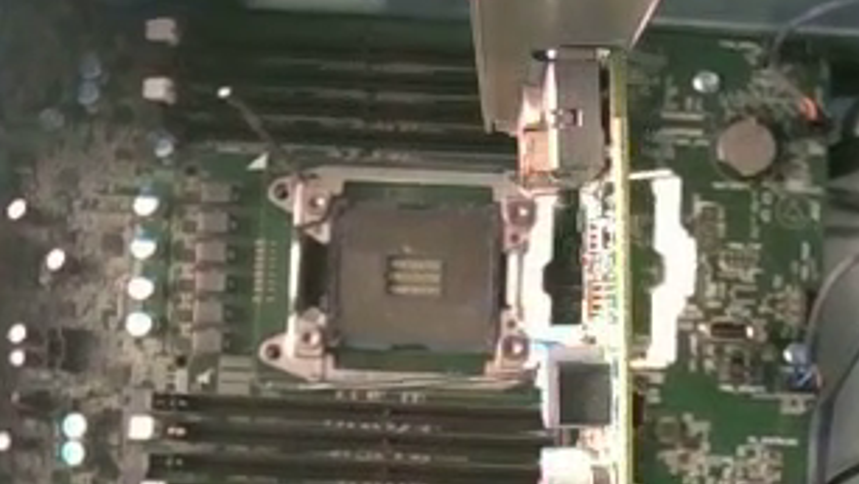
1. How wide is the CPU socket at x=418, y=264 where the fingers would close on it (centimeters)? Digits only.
8.6
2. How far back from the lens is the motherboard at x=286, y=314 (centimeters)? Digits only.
38.2
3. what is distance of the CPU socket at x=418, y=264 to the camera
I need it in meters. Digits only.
0.382
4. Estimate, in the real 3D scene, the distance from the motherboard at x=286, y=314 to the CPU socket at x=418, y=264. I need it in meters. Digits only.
0.049
